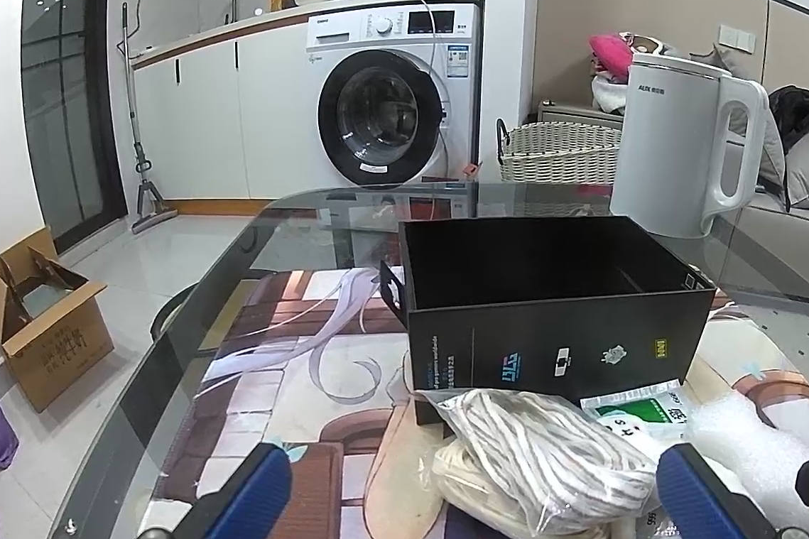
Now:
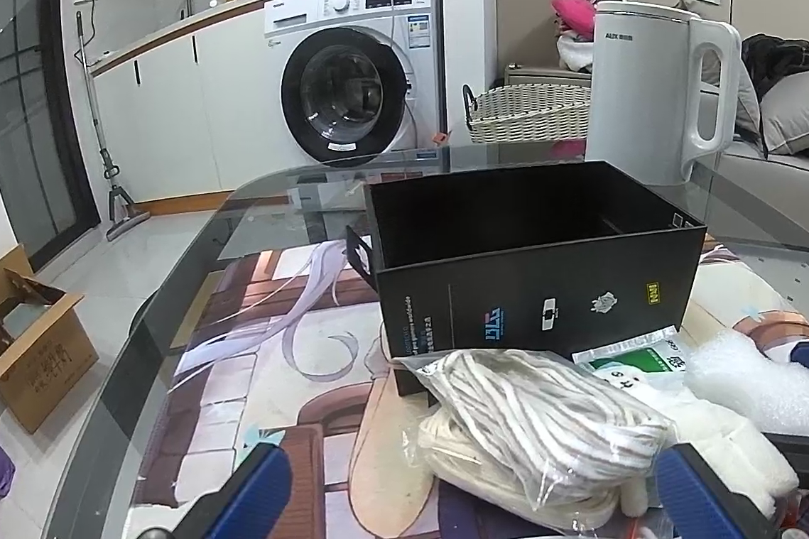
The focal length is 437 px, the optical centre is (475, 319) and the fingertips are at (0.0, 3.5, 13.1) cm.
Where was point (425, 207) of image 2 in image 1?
[455, 251]
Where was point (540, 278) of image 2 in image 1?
[557, 328]
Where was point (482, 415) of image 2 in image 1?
[494, 449]
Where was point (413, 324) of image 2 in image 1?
[436, 361]
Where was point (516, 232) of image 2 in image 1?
[538, 280]
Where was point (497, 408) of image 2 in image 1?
[508, 445]
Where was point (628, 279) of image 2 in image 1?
[639, 334]
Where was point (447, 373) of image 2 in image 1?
[465, 409]
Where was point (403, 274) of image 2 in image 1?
[431, 315]
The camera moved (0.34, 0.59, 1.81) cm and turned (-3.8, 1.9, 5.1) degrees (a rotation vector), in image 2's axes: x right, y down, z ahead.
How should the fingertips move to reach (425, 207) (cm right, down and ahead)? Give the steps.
Match in image 1: (455, 251)
Lens distortion: too large to triangulate
Estimated depth ≈ 27.7 cm
Right of the camera ≈ -3.3 cm
Down from the camera ≈ -7.3 cm
From the fingertips = (right, down, depth) - fingertips = (-3.3, -7.3, 27.7) - (0.0, 3.5, 13.1) = (-3.3, -10.8, 14.6) cm
Is that point where the fingertips would close? no
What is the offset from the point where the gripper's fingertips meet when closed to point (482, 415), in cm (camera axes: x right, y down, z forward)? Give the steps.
Match in image 1: (494, 449)
Lens distortion: small
Without the rotation = (494, 449) rotated by (3.8, -1.9, -5.1) degrees = (489, 416)
Parallax in x = 489 - 482 = 7 px, too small to triangulate
Estimated depth ≈ 15.3 cm
Right of the camera = (x - centre x) * depth / focal length = (482 - 475) * 15.3 / 437 = 0.2 cm
Down from the camera = (y - centre y) * depth / focal length = (415 - 319) * 15.3 / 437 = 3.4 cm
From the fingertips = (right, down, depth) - fingertips = (0.2, 3.4, 15.3) - (0.0, 3.5, 13.1) = (0.2, -0.1, 2.2) cm
Is that point where the fingertips would close? no
